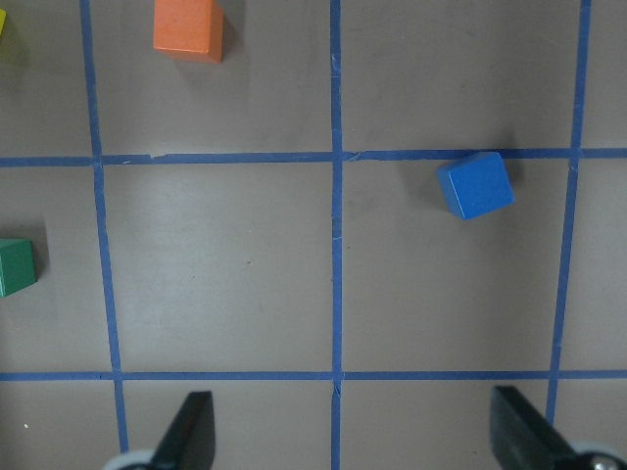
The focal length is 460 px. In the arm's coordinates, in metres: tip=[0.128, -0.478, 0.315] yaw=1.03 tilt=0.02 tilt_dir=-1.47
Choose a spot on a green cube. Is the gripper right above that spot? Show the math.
Green cube: pixel (16, 252)
Spot straight below the gripper: (334, 257)
Gap right in the image: about -0.320 m
Gap up in the image: about 0.016 m
Image right, in the arm's axes = (cos(yaw), sin(yaw)) = (cos(1.03), sin(1.03)) = (0.515, 0.857)
Image up, in the arm's axes = (-sin(yaw), cos(yaw)) = (-0.857, 0.515)
Move = gap right * image right + gap up * image up = -0.320 * (0.515, 0.857) + 0.016 * (-0.857, 0.515) = (-0.179, -0.266) m
Target = tip + move = (0.128, -0.478) + (-0.179, -0.266) = (-0.051, -0.744) m
Distance to move = sqrt((-0.179)^2 + (-0.266)^2) = 0.321 m
Lined up (within 0.02 m)? 0.321 >= 0.02, so no
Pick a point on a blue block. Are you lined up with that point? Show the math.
Blue block: pixel (473, 181)
Spot straight below the gripper: (334, 257)
Gap right in the image: about 0.124 m
Gap up in the image: about 0.075 m
Image right, in the arm's axes = (cos(yaw), sin(yaw)) = (cos(1.03), sin(1.03)) = (0.515, 0.857)
Image up, in the arm's axes = (-sin(yaw), cos(yaw)) = (-0.857, 0.515)
Move = gap right * image right + gap up * image up = 0.124 * (0.515, 0.857) + 0.075 * (-0.857, 0.515) = (0.000, 0.145) m
Target = tip + move = (0.128, -0.478) + (0.000, 0.145) = (0.128, -0.333) m
Distance to move = sqrt(0.000^2 + 0.145^2) = 0.145 m
Lined up (within 0.02 m)? 0.145 >= 0.02, so no
